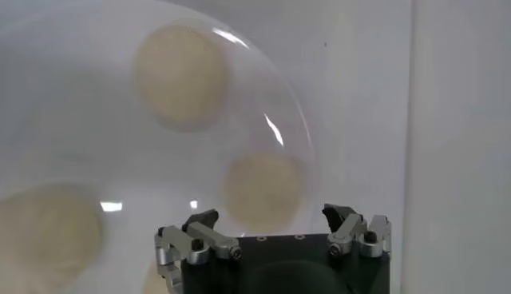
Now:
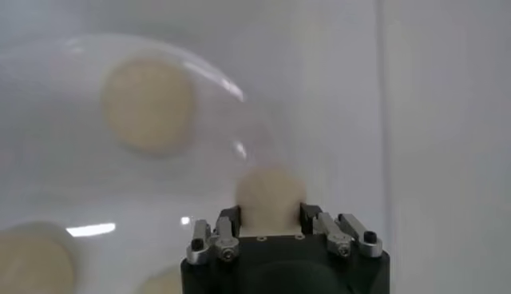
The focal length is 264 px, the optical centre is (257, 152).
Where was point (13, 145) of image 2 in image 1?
[46, 107]
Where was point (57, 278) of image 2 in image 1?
[84, 244]
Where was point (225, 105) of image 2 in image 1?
[258, 82]
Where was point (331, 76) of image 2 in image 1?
[365, 61]
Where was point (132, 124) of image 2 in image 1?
[164, 94]
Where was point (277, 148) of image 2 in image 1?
[306, 132]
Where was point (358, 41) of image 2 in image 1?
[394, 26]
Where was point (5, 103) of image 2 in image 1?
[41, 62]
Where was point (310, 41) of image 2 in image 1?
[347, 23]
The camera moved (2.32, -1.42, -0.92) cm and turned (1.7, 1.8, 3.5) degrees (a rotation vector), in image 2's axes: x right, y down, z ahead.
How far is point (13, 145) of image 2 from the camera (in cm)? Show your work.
In image 1: (46, 107)
Lens distortion: small
Without the rotation = (46, 107) rotated by (-1.7, -1.8, -3.5) degrees = (31, 127)
Shift in x = 31 - 13 = 18 px
Pixels from centre = 31 - 257 = -226 px
Depth = (focal length * move right - pixels from centre * move ahead) / shift = (264 * 2.32 - (-226) * (-0.92)) / 18 = (612.48 - 207.92) / 18 = 404.56 / 18 = 22.5 cm
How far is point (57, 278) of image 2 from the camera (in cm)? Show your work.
In image 1: (84, 244)
Lens distortion: small
Without the rotation = (84, 244) rotated by (-1.7, -1.8, -3.5) degrees = (76, 266)
Shift in x = 76 - 57 = 19 px
Pixels from centre = 76 - 257 = -181 px
Depth = (focal length * move right - pixels from centre * move ahead) / shift = (264 * 2.32 - (-181) * (-0.92)) / 19 = (612.48 - 166.52) / 19 = 445.96 / 19 = 23.5 cm
